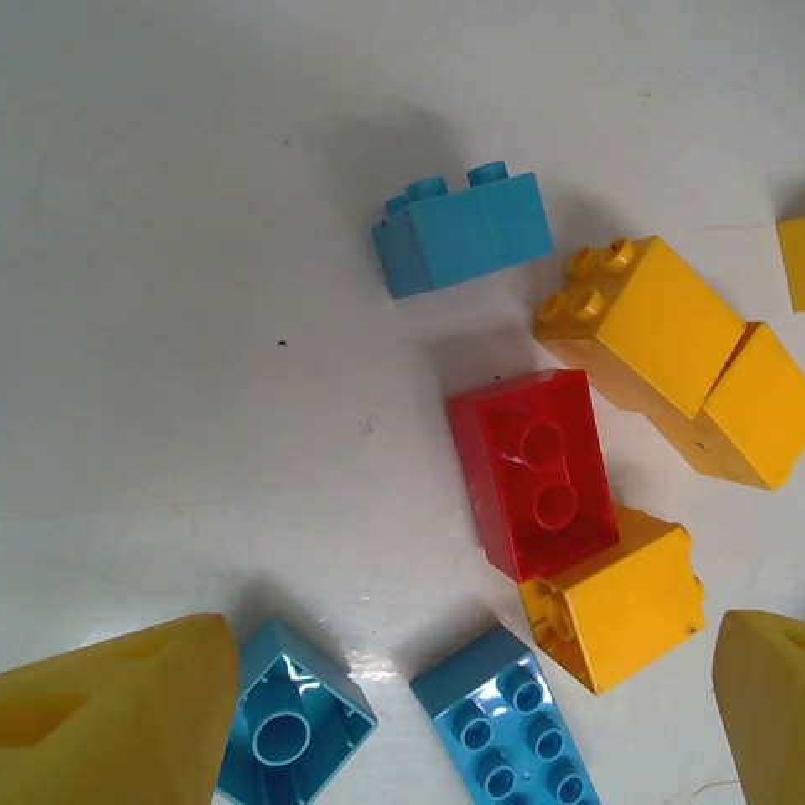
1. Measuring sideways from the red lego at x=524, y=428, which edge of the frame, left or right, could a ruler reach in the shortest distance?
right
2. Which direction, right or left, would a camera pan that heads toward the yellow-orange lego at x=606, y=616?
right
